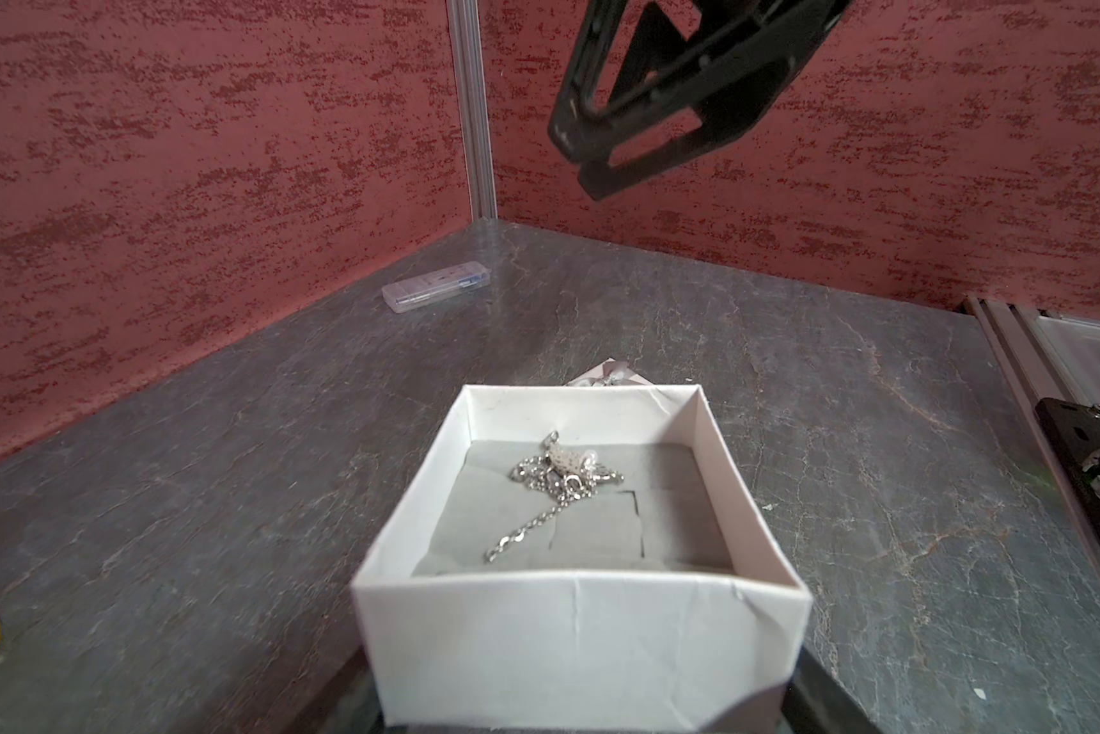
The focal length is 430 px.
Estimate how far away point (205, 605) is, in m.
0.242
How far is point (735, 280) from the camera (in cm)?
57.6
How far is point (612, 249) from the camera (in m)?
0.644
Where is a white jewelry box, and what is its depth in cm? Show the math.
Pixel: (577, 638)
Edges: (369, 550), (790, 562)
Size in pixels = √((790 - 369)² + (562 - 550)²) = 421 px
Actual size ≈ 7.0 cm
Distance = focal length × actual size / size in pixels = 430 × 7.0 / 421 = 7.1 cm
